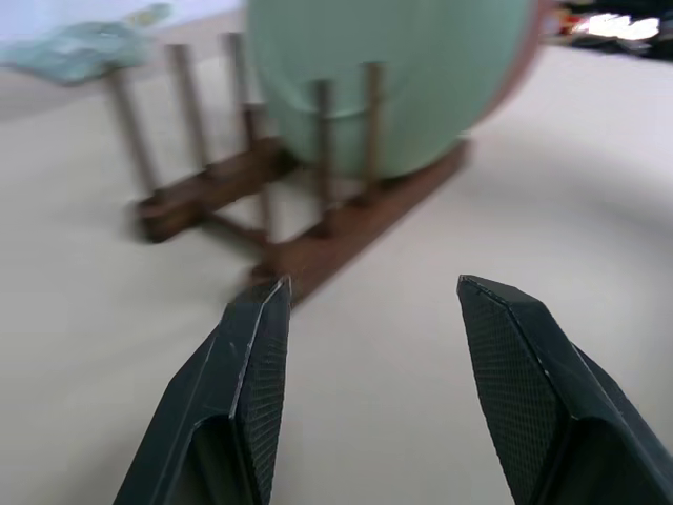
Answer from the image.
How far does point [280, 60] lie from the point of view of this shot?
25.7 centimeters.
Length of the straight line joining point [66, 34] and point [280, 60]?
45.7 centimeters.
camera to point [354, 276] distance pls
22.9 centimeters.
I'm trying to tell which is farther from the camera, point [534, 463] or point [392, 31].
Point [392, 31].
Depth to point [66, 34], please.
53.7 centimeters.
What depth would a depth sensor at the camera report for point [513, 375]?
7.3 centimeters.
